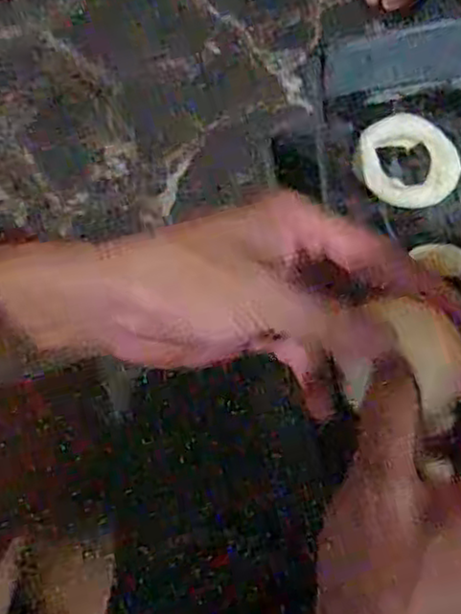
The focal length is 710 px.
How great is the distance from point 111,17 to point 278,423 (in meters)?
0.33

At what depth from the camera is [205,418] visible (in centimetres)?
33.4

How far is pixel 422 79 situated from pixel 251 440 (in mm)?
415

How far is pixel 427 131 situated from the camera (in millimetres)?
593

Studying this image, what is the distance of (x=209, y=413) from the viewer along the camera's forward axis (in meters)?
0.33

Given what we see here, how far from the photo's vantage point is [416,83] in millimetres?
618

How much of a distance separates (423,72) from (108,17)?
0.27 meters

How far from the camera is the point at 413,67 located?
607 mm

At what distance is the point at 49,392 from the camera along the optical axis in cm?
32.8

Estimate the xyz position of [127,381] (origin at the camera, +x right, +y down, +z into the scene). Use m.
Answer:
(-0.046, 0.034, 0.324)

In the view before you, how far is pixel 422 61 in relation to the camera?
0.60 m

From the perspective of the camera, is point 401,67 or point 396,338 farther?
point 401,67

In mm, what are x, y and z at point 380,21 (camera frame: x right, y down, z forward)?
(125, -239, 589)

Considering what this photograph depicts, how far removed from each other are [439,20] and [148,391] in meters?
0.43

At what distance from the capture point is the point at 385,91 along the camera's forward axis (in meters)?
0.62

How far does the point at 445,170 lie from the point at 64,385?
39.7 cm

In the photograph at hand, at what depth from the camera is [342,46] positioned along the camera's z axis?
60.1 cm

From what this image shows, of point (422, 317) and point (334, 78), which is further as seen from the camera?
point (334, 78)

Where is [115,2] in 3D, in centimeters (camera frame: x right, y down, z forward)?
(-7.9, -21.1, 49.7)

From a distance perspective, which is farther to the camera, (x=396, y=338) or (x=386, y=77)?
(x=386, y=77)

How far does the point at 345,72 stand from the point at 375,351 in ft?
1.24
